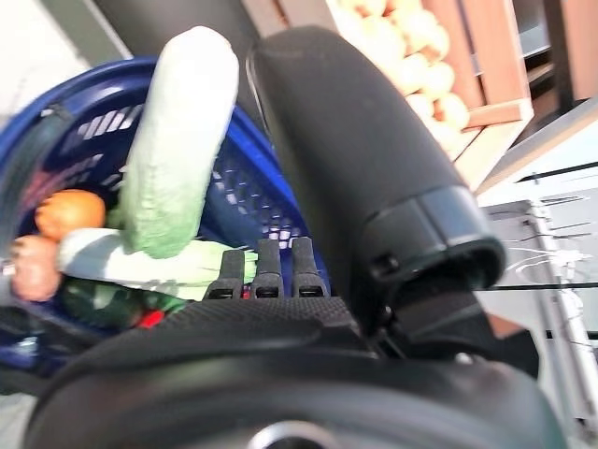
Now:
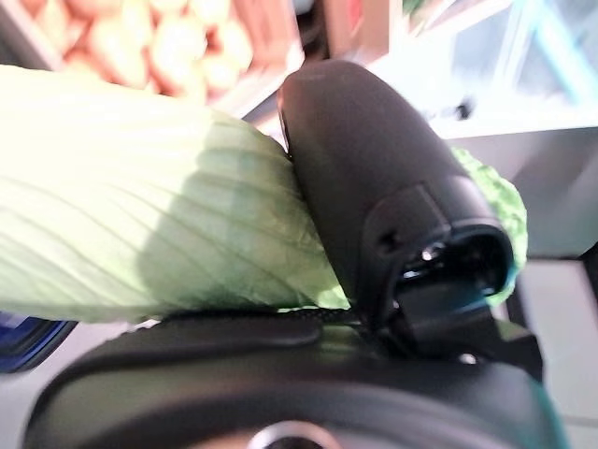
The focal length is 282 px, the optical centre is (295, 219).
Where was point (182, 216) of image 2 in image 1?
out of view
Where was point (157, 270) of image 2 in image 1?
out of view
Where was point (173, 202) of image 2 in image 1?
out of view
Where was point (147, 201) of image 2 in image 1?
out of view
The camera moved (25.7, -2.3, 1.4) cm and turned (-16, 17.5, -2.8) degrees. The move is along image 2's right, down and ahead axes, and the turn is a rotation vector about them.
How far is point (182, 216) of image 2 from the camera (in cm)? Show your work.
Same point in image 1: out of view, so can't triangulate
Depth by eye ≈ 8.6 cm
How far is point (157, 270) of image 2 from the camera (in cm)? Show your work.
Same point in image 1: out of view, so can't triangulate
Depth by eye ≈ 8.6 cm
